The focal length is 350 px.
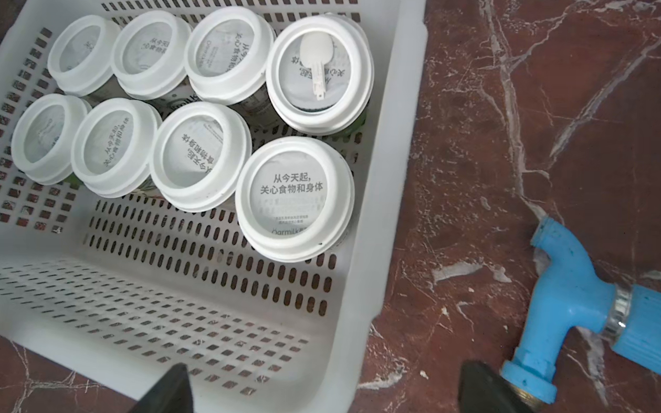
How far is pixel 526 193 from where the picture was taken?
0.823 feet

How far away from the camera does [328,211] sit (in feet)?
0.648

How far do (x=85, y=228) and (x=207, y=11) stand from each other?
9.01 inches

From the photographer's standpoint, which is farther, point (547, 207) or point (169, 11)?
point (169, 11)

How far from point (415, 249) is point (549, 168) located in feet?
0.351

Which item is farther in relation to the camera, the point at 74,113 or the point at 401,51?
the point at 74,113

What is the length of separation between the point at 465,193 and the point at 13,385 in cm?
42.7

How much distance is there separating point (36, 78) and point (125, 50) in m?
0.101

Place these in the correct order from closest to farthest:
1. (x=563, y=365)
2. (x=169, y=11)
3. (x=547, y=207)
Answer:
(x=563, y=365), (x=547, y=207), (x=169, y=11)

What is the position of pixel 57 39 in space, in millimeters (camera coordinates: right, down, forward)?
(-244, -139, 301)

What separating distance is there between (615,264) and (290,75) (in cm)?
23.6

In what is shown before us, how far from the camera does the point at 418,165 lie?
0.276m

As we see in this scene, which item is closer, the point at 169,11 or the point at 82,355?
the point at 82,355

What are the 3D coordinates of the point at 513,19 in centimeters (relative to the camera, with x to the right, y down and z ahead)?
(15.0, -14.4, 28.3)

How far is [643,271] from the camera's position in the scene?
22.3 cm

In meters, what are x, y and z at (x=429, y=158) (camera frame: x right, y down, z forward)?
(0.077, -0.036, 0.275)

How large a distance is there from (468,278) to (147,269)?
264mm

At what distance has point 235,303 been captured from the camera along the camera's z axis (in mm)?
282

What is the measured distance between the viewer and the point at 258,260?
287mm

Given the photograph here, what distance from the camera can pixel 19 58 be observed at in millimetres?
294

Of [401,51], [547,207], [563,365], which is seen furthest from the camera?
[547,207]

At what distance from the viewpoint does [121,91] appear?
30.9cm

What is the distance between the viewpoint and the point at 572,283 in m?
0.211
